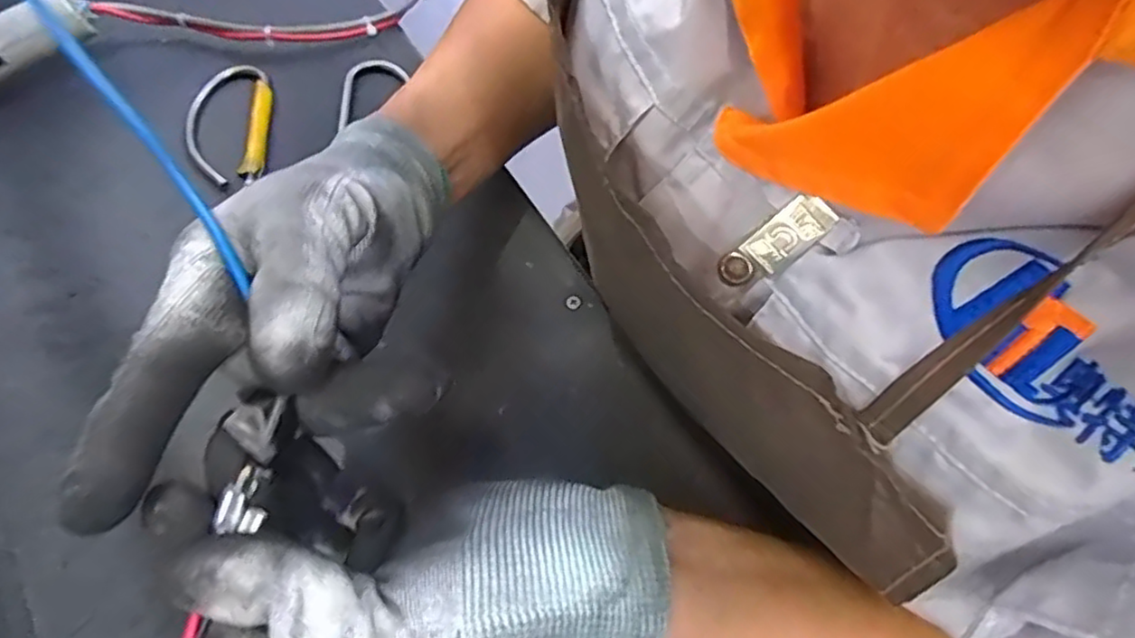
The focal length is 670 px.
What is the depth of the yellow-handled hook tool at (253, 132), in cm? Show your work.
Edges: (226, 68), (225, 190)
Actual size across the view ≈ 7.2 cm
Apparent size = sqrt((226 - 225)^2 + (190 - 68)^2) = 122 px
Depth = focal length * actual size / apparent size = 670 * 7.2 / 122 = 39.5 cm
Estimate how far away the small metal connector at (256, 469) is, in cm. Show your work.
Edges: (259, 391), (231, 534)
Actual size across the view ≈ 4.4 cm
Apparent size = sqrt((259 - 231)^2 + (534 - 391)^2) = 146 px
Depth = focal length * actual size / apparent size = 670 * 4.4 / 146 = 20.2 cm
